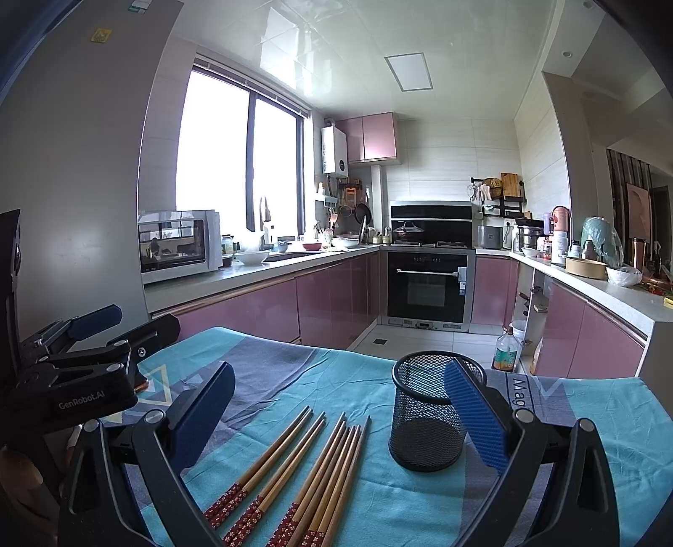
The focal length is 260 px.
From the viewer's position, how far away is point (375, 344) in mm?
2150

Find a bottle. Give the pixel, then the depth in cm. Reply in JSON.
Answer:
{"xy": [505, 349], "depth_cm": 144.7}

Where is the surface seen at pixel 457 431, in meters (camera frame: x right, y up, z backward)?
(0.105, -0.124, -0.186)

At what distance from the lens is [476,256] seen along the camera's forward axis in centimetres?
206.6

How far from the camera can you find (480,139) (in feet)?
7.259

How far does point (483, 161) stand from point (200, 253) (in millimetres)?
2868

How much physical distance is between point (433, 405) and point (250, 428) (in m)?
0.215

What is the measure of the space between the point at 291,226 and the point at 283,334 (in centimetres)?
152.8

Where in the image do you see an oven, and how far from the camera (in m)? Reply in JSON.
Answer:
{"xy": [425, 286], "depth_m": 2.362}

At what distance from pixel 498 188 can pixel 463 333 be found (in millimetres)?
1595

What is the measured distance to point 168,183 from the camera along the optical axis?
1.053 meters

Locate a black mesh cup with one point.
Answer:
(429, 412)

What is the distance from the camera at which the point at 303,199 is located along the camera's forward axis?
2463mm

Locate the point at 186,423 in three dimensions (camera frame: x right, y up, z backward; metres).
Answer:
(-0.050, -0.044, -0.066)

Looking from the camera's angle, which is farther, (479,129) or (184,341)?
(479,129)

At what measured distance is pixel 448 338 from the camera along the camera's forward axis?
219.0 cm

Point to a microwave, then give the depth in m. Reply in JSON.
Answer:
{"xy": [177, 244], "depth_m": 0.802}

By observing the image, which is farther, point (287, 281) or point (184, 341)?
point (287, 281)

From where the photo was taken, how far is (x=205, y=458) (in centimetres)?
20.8

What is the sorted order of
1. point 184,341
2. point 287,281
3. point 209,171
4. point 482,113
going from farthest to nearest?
point 482,113 > point 209,171 > point 287,281 > point 184,341

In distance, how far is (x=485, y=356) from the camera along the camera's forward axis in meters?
1.770
